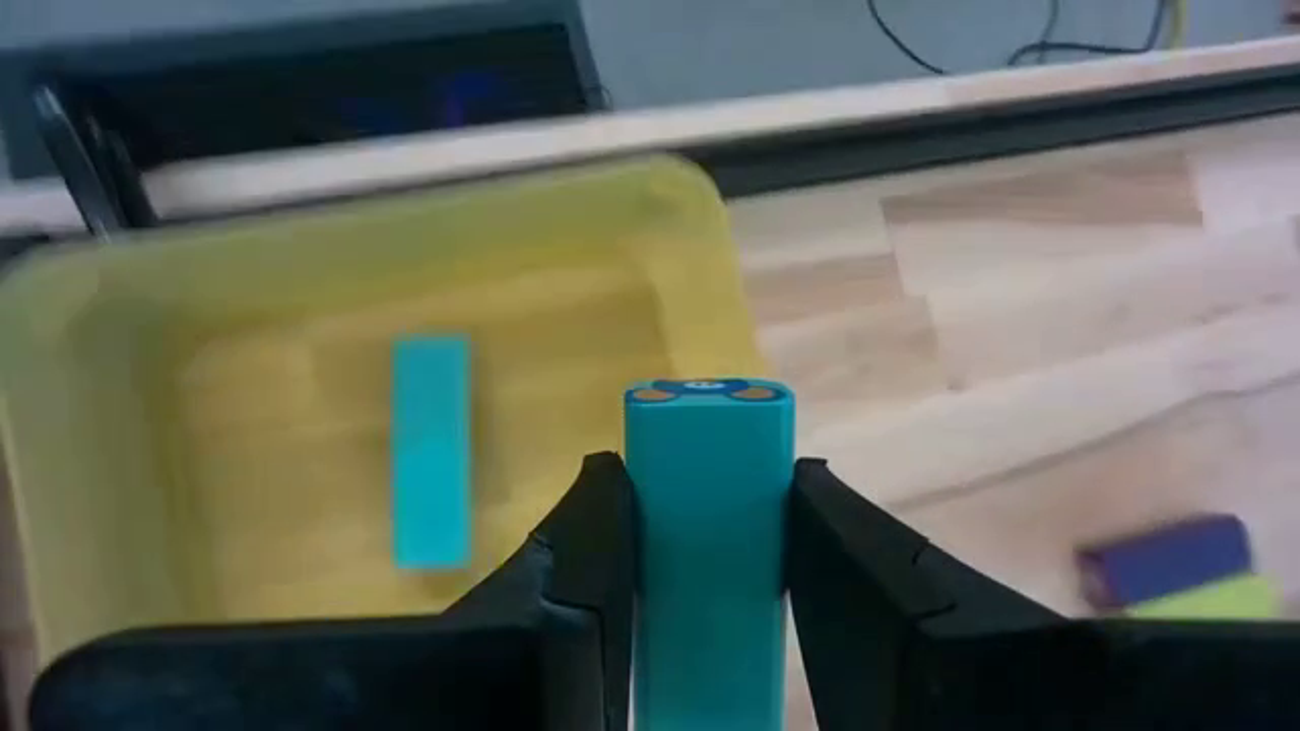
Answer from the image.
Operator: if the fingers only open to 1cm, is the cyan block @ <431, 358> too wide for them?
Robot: yes
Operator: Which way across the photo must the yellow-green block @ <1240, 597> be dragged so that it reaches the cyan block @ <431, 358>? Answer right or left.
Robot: left
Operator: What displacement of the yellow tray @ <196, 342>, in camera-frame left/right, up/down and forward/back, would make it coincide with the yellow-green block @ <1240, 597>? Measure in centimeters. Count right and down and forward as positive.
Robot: [+40.6, +10.7, +6.1]
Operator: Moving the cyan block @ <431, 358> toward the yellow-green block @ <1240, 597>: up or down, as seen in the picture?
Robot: down
